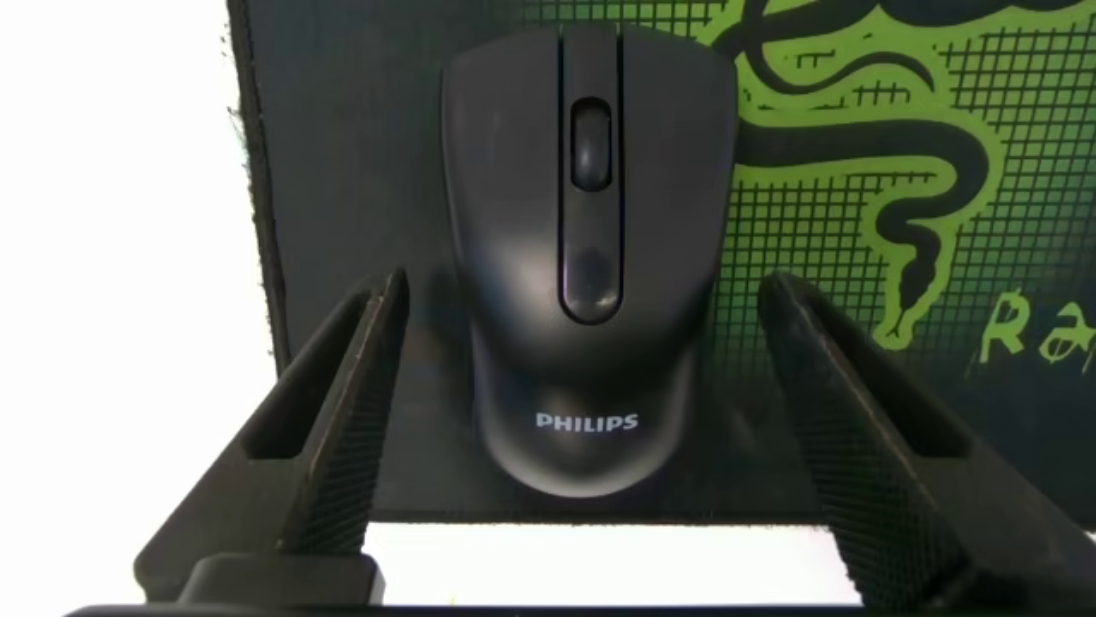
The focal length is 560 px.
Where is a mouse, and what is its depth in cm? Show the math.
Location: (591, 105)
Edges: (454, 261), (720, 261)
Size in the image = 720 - 454 = 266 px
Real size ≈ 5.0 cm
Distance from the camera = focal length × real size / size in the image = 560 × 5.0 / 266 = 10.5 cm
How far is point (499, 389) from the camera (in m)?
0.112
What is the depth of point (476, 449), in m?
0.151
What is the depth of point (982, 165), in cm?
12.8
